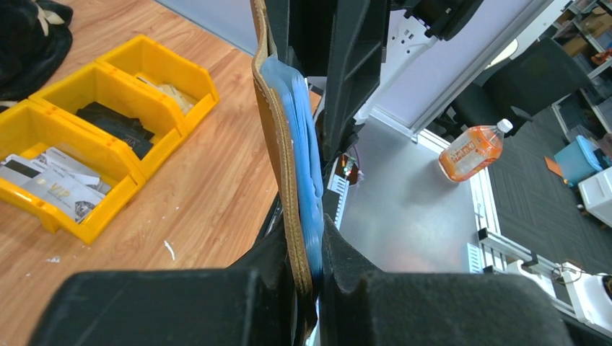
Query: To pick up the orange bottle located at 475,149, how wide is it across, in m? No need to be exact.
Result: ~0.10 m
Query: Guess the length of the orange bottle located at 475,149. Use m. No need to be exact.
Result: ~0.20 m
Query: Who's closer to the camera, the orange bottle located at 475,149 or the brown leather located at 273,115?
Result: the brown leather
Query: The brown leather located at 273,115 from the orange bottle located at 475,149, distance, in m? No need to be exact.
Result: ~0.82 m
